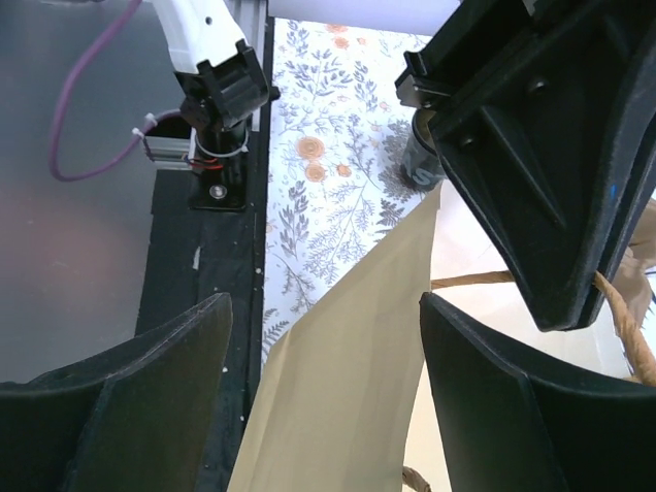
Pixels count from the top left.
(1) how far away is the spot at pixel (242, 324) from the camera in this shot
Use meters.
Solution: 0.446 m.
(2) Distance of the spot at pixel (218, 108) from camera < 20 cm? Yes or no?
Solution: No.
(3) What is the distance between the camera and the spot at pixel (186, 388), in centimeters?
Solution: 10.3 cm.
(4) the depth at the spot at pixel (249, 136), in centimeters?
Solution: 54.2 cm.
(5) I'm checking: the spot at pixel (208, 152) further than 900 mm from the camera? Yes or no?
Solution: No.
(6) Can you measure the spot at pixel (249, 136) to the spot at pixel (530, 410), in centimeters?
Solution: 52.5 cm.
